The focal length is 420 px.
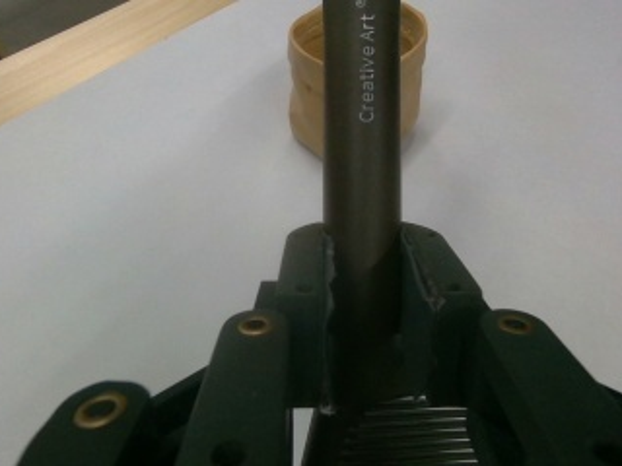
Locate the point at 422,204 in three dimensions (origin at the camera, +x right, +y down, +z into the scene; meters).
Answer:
(0.069, -0.017, 0.258)

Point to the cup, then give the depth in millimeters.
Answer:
(414, 59), 218 millimeters

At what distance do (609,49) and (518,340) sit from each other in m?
0.396

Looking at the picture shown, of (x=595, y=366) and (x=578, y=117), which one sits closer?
(x=595, y=366)

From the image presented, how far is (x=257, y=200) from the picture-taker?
0.844 feet

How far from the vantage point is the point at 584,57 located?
340mm

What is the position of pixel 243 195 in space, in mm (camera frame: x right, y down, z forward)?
(-41, -23, 259)

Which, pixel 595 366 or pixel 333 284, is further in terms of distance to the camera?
pixel 595 366

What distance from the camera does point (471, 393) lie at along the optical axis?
0.236 ft

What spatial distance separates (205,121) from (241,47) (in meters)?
0.085

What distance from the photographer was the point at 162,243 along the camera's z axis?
24.1 cm

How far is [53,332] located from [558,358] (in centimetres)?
22.7

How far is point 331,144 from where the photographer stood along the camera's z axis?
82 mm

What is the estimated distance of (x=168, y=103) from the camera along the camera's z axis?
300 mm

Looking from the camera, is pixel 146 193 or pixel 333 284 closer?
pixel 333 284

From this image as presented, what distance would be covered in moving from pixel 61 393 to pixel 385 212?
0.192m

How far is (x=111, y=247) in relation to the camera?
23.9 centimetres

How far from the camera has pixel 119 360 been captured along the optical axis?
0.206 m
